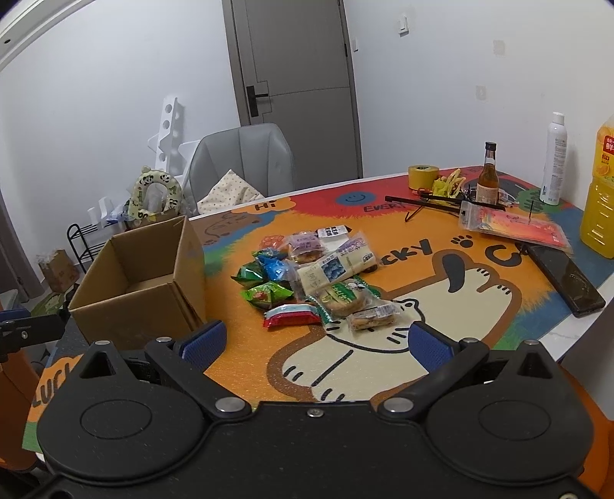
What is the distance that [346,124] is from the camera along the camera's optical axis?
6.689ft

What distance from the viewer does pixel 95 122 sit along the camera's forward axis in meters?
1.52

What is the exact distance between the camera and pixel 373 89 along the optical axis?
5.308ft

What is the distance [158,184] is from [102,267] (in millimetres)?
1534

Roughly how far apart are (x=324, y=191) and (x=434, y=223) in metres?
0.32

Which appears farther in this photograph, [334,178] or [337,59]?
[334,178]

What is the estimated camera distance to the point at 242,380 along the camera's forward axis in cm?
27.6

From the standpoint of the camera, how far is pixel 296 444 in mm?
45

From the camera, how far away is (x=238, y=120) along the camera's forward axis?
6.097ft

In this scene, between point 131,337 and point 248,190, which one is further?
point 248,190

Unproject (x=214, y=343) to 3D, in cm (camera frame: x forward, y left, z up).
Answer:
(11.1, 4.2, -3.8)

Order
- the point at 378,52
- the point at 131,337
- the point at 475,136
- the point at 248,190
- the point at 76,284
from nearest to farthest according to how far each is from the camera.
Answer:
the point at 131,337 → the point at 475,136 → the point at 248,190 → the point at 378,52 → the point at 76,284

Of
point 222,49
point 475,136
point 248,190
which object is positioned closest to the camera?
point 475,136

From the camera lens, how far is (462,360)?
2.87 inches

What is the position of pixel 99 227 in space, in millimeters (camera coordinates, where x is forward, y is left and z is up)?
(1766, 1688, 200)

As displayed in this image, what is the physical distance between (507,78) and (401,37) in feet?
2.38

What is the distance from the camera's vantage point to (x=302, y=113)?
6.347 ft

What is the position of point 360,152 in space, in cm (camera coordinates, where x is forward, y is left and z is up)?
(216.6, -35.9, 80.3)

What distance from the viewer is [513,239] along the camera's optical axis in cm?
43.0

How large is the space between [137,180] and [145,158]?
35.6cm

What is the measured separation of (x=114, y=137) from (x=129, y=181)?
1.215 ft

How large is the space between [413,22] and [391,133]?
0.72 metres

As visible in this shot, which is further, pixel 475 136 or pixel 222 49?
pixel 222 49
